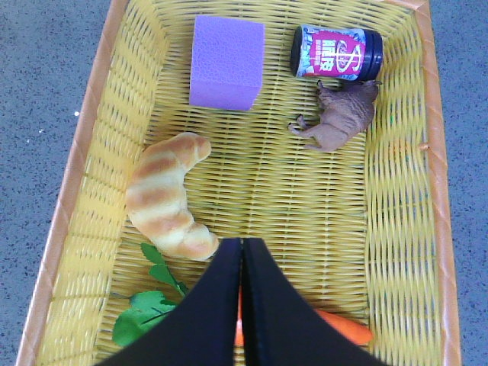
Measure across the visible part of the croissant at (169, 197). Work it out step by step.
Real span ≈ 9.9 cm
Endpoints: (165, 140), (174, 256)
Span in pixels = √((174 - 165)² + (256 - 140)²) = 116 px
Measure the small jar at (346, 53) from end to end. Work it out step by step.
Real span ≈ 8.4 cm
Endpoints: (291, 50), (382, 56)
Span in pixels = √((382 - 291)² + (56 - 50)²) = 91 px
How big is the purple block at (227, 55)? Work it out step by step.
Real span ≈ 7.8 cm
Endpoints: (224, 109), (230, 19)
Span in pixels = √((230 - 224)² + (109 - 19)²) = 90 px
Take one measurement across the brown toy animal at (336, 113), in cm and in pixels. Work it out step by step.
Real span ≈ 7.7 cm
Endpoints: (312, 148), (358, 82)
Span in pixels = √((358 - 312)² + (148 - 82)²) = 80 px
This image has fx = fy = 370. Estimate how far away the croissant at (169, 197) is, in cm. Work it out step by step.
Depth = focal length · real span / span in pixels = 370 · 9.9 / 116 = 31.6 cm
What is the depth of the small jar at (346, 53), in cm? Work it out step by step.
Depth = focal length · real span / span in pixels = 370 · 8.4 / 91 = 34.2 cm
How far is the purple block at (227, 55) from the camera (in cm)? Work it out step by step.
Depth = focal length · real span / span in pixels = 370 · 7.8 / 90 = 32.1 cm
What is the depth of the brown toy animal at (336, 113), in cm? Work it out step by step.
Depth = focal length · real span / span in pixels = 370 · 7.7 / 80 = 35.6 cm
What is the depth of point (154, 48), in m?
0.362
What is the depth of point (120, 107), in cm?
31.6
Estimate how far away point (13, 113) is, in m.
0.353
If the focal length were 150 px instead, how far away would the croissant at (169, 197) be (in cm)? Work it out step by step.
Depth = focal length · real span / span in pixels = 150 · 9.9 / 116 = 12.8 cm
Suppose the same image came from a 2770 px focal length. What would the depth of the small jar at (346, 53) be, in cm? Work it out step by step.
Depth = focal length · real span / span in pixels = 2770 · 8.4 / 91 = 255.7 cm
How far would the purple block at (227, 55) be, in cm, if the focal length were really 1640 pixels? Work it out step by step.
Depth = focal length · real span / span in pixels = 1640 · 7.8 / 90 = 142.1 cm
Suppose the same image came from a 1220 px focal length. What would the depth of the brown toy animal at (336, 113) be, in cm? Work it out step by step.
Depth = focal length · real span / span in pixels = 1220 · 7.7 / 80 = 117.4 cm
